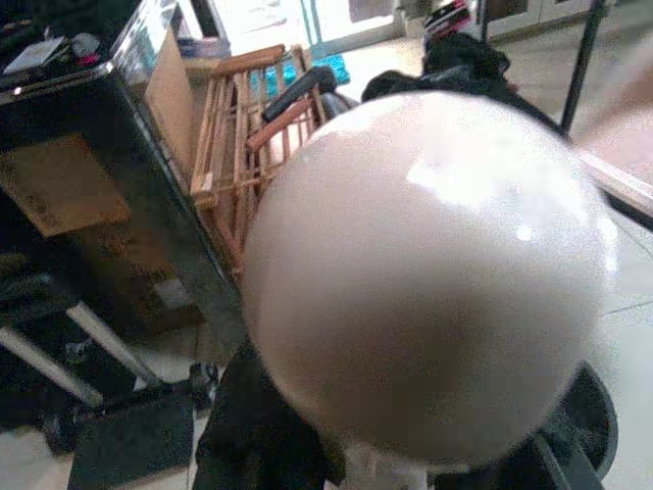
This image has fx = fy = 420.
The direct distance between pixel x=309, y=288 and the round pale knob at x=429, y=276 works out to 2.1cm.
In the comparison between pixel x=193, y=420 and the round pale knob at x=429, y=276, the closer to the camera is the round pale knob at x=429, y=276.
From the lens, pixel x=186, y=250 is about 70.0cm away.
The scene depth at pixel x=223, y=183 is 69.6cm.
Of pixel x=309, y=288 and pixel x=213, y=84, the more distant from the viewpoint is pixel x=213, y=84.
The distance from the camera to pixel x=32, y=431 is 94.0cm.
Along the camera's viewing axis, pixel x=516, y=312 is 6.7cm out.
